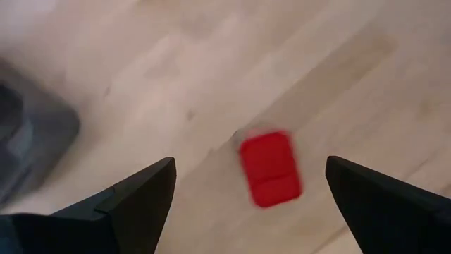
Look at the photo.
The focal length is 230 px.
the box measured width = 4.9 centimetres
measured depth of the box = 20.4 centimetres
